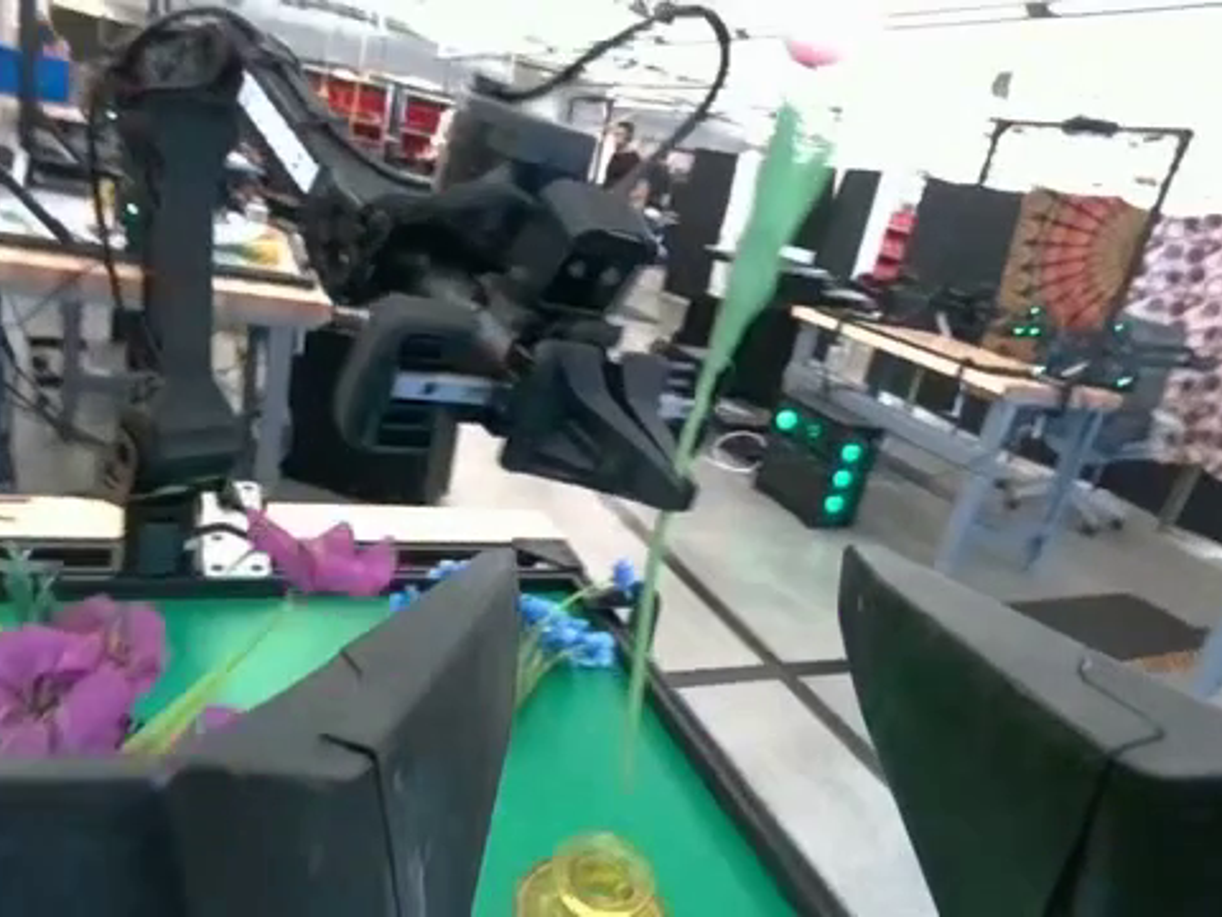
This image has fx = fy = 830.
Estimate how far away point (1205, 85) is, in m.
3.871
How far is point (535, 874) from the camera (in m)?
0.382
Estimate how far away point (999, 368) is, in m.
3.153
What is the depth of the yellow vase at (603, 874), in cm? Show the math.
Actual size: about 5.9 cm
Endpoints: (525, 874), (653, 874)
Apparent size = 653 - 525 = 128 px
Depth = focal length * actual size / apparent size = 830 * 5.9 / 128 = 38.3 cm
